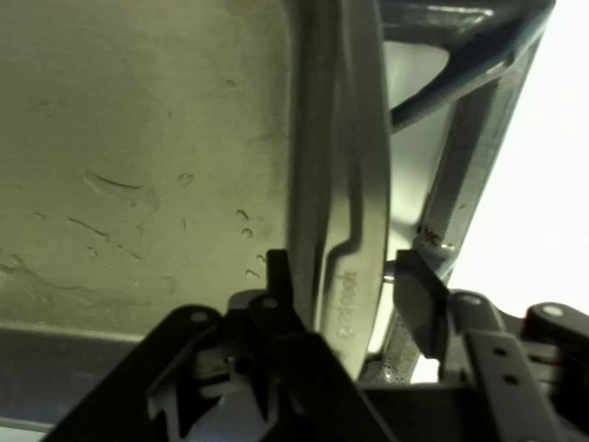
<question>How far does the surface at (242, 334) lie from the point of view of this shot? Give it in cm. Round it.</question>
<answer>The depth is 12 cm.</answer>
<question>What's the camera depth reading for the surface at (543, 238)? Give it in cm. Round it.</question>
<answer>The depth is 23 cm.</answer>
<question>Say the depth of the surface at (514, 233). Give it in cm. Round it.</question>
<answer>I'd say 23 cm.</answer>
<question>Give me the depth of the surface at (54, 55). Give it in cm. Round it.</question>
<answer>Close to 16 cm.</answer>
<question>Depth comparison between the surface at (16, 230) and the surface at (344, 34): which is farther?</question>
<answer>the surface at (16, 230)</answer>
